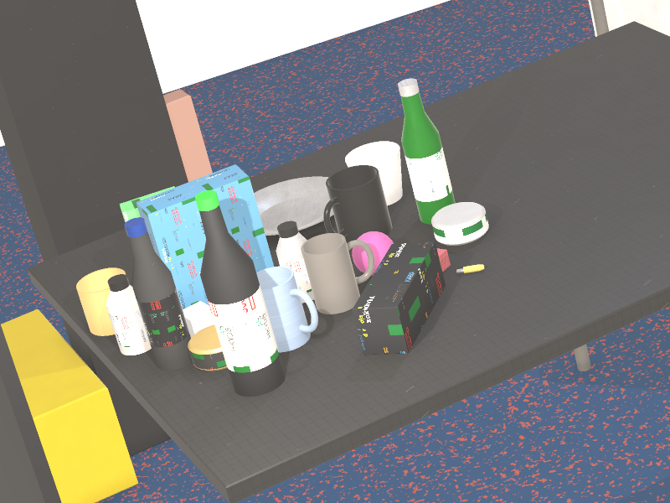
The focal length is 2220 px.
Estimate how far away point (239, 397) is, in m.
3.14
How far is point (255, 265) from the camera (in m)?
3.36
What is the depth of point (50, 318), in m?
5.52
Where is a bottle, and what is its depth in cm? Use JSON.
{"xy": [126, 317], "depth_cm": 329.9}
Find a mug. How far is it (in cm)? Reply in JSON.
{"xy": [334, 272], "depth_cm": 326.5}
